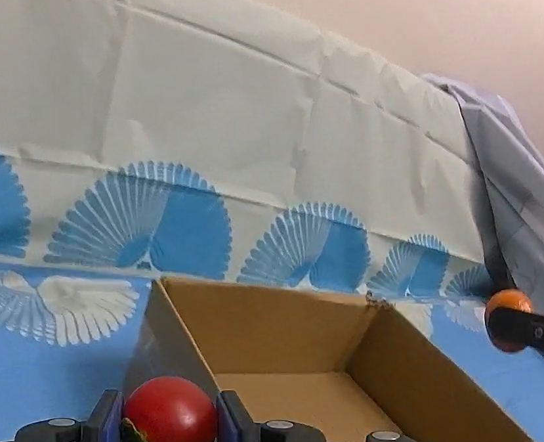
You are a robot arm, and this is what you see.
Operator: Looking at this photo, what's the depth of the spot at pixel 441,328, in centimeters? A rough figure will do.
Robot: 89 centimeters or so.
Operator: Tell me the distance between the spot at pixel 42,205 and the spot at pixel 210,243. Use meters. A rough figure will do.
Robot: 0.25 meters or so.
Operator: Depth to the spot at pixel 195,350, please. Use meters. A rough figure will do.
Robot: Estimated at 0.32 meters.
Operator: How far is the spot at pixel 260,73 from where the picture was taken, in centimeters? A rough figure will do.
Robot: About 70 centimeters.
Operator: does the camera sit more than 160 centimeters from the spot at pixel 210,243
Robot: no
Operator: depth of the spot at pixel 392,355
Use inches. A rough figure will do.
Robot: 20 inches or so.
